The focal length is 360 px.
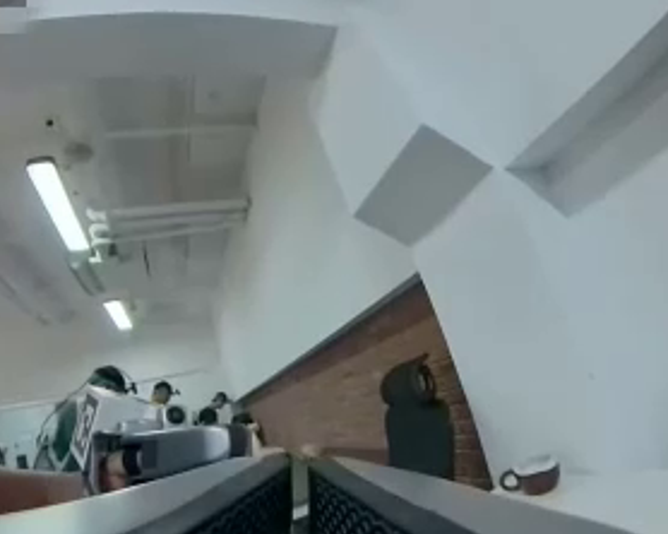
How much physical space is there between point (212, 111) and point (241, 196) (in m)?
0.92

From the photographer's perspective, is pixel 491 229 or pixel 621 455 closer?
pixel 621 455

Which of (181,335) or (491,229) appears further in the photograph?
(181,335)

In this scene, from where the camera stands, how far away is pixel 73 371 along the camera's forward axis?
4559 mm

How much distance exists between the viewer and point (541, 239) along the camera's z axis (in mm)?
764

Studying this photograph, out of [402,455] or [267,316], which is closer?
[402,455]

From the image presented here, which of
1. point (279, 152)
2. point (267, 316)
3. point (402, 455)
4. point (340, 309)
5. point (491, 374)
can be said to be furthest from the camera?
point (267, 316)

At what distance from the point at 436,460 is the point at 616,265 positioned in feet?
2.32

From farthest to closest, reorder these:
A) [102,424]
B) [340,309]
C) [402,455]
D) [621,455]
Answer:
1. [340,309]
2. [402,455]
3. [621,455]
4. [102,424]

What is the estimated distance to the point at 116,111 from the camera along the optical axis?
2140 mm

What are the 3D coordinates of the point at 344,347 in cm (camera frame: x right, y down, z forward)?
(6.5, 46.4, 206.4)

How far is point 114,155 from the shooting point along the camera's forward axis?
2428 millimetres

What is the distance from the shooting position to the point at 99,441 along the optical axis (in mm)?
235

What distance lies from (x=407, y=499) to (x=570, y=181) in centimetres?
97.0

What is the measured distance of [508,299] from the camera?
0.84 meters

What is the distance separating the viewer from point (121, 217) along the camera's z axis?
246.6 centimetres

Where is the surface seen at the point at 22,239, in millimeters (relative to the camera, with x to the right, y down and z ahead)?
(-3192, -307, 2987)

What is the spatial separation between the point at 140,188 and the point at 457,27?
9.230ft

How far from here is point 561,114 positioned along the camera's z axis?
667mm

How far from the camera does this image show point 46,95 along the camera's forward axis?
73.07 inches

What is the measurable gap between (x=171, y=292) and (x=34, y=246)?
182.9 cm

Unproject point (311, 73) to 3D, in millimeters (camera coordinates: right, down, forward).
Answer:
(-71, -673, 1178)

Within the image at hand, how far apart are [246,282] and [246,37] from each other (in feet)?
8.46
